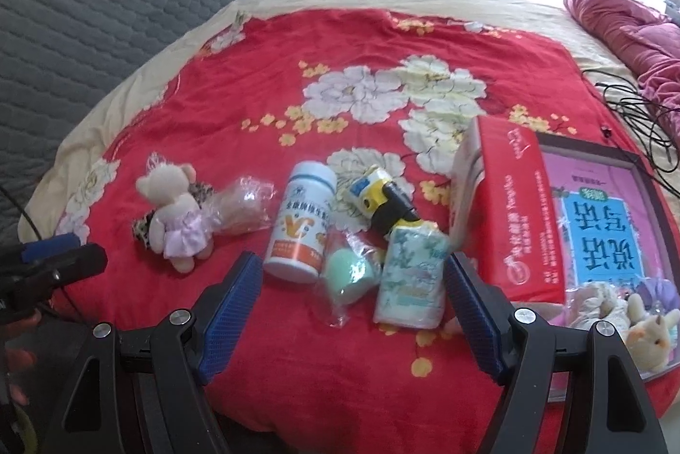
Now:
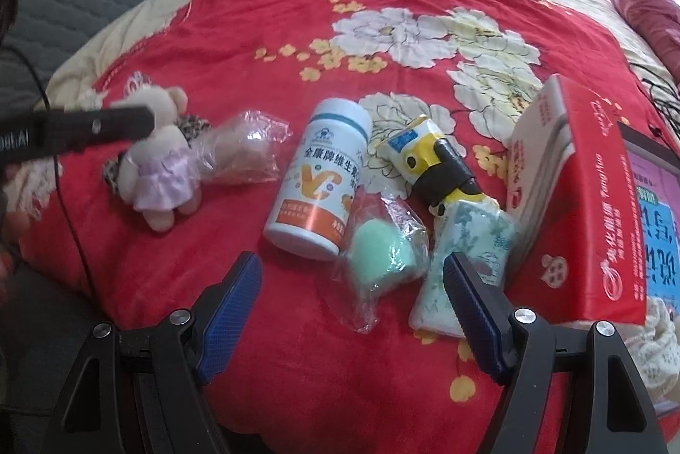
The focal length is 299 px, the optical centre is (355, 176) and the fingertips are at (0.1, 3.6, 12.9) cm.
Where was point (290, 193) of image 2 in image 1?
[278, 235]
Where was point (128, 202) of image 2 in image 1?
[159, 252]
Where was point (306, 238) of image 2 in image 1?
[293, 265]
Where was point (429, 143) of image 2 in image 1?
[378, 187]
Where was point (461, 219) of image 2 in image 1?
[399, 240]
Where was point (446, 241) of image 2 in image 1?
[390, 257]
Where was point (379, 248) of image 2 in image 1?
[344, 268]
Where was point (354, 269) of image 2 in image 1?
[328, 285]
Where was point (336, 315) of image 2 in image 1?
[320, 320]
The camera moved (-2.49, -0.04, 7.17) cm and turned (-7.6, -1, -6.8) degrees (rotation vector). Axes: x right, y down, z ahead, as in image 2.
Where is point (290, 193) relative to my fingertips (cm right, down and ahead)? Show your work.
Match in image 1: (278, 235)
Lens distortion: small
With the camera's turn undone = (278, 235) rotated by (7.6, 1, 6.8) degrees = (281, 186)
Shift in x = 281 − 290 = -9 px, too small to triangulate
Estimated depth ≈ 17.6 cm
Right of the camera = (x − centre x) × depth ÷ focal length = (290 − 355) × 17.6 ÷ 299 = -3.8 cm
Down from the camera = (y − centre y) × depth ÷ focal length = (193 − 176) × 17.6 ÷ 299 = 1.0 cm
From the fingertips = (right, down, depth) − fingertips = (-3.8, 1.0, 17.6) − (0.1, 3.6, 12.9) = (-3.9, -2.6, 4.7) cm
Between the fingers? no
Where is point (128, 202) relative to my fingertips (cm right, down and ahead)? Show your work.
Match in image 1: (159, 252)
Lens distortion: significant, but it mostly cancels in the depth
With the camera's turn undone = (159, 252) rotated by (7.6, 1, 6.8) degrees = (165, 188)
Shift in x = 165 − 128 = 37 px
Pixels from centre = 165 − 355 = -190 px
Depth = (focal length × move right − pixels from centre × move ahead) ÷ shift = (299 × (-2.49) − (-190) × 7.17) ÷ 37 = (-744.51 − (-1362.3)) ÷ 37 = 617.79 ÷ 37 = 16.7 cm
Right of the camera ≈ -16.1 cm
Down from the camera ≈ 1.8 cm
From the fingertips = (right, down, depth) − fingertips = (-16.1, 1.8, 16.7) − (0.1, 3.6, 12.9) = (-16.2, -1.8, 3.8) cm
Between the fingers? no
